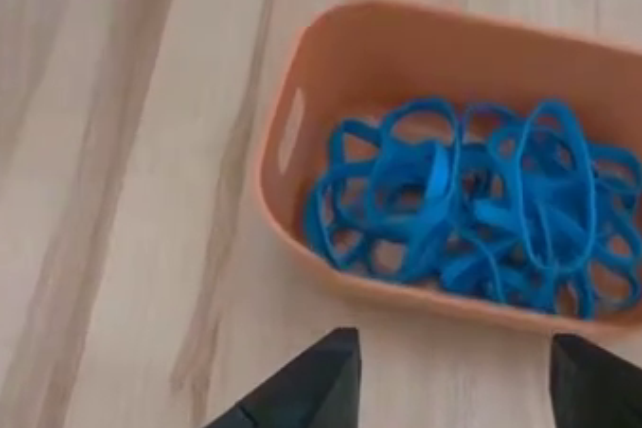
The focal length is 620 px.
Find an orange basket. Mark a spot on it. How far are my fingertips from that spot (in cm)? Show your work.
Where the fingertips would meet: at (462, 353), depth ~ 10.9 cm
Orange basket: at (387, 53), depth ~ 23.7 cm
Ahead = object depth - fingertip depth = 23.7 - 10.9 = 12.8 cm
Right of the fingertips ~ -1.7 cm
Down from the fingertips ~ -9.4 cm
Straight-line distance = sqrt(ahead**2 + right**2 + down**2) = sqrt(12.8**2 + (-1.7)**2 + (-9.4)**2) = 16.0 cm
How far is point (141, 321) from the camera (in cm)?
22.8
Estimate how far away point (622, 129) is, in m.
0.251
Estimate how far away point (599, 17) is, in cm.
30.7
